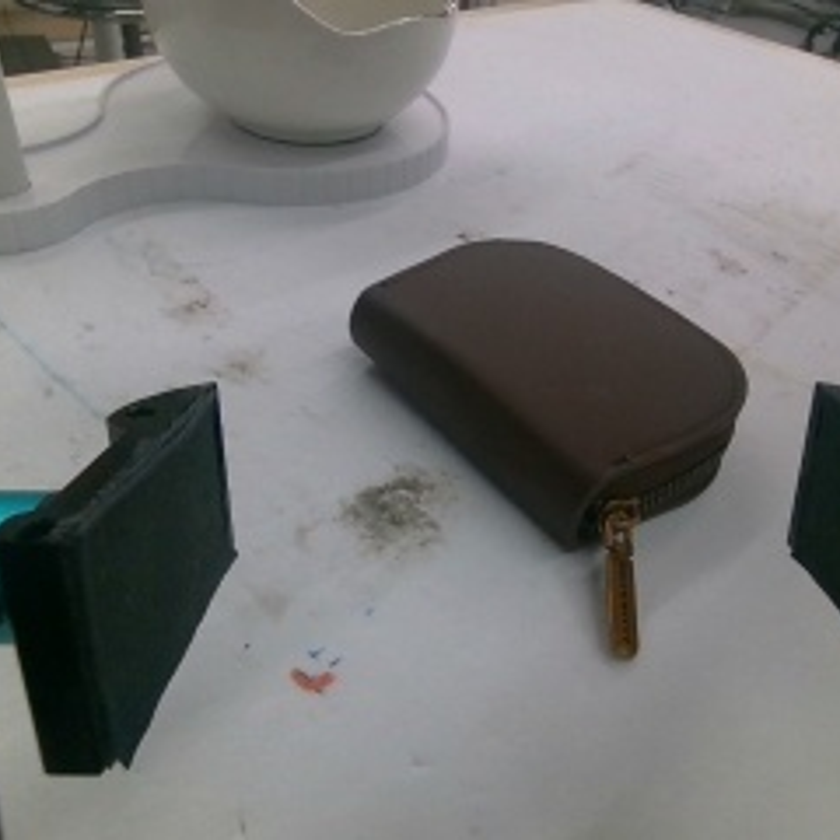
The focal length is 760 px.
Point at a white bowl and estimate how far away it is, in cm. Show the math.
Position in the image: (313, 68)
Edge pixels: (176, 71), (435, 71)
Size in the image = 435 - 176 = 259 px
Physical size ≈ 11.0 cm
Depth = focal length * physical size / size in the image = 760 * 11.0 / 259 = 32.3 cm
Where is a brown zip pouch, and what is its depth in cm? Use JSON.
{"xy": [575, 386], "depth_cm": 21.1}
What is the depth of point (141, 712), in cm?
7.6
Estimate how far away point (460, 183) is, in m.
0.368
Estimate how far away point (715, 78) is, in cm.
58.2
